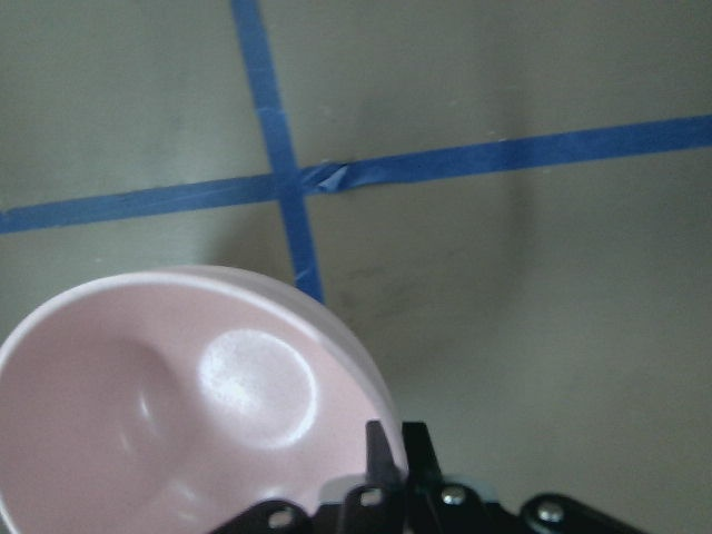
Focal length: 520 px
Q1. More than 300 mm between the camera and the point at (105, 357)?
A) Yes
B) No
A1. B

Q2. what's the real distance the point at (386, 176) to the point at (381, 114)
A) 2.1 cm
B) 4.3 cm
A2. A

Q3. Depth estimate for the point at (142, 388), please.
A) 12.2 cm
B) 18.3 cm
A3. B

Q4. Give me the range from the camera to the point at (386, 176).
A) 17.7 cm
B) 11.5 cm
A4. A

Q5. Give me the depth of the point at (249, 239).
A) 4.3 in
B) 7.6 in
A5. B

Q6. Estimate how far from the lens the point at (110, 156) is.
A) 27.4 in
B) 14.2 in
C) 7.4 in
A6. C

